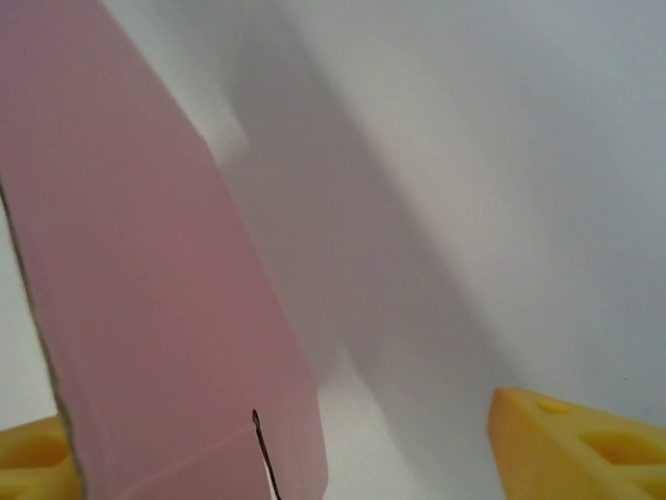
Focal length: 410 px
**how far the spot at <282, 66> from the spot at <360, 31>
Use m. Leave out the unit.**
0.062

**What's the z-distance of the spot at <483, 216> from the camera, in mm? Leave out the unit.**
246

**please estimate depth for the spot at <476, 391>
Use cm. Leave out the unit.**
21.6

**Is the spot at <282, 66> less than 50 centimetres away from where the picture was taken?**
Yes.

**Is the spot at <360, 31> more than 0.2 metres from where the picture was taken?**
Yes.

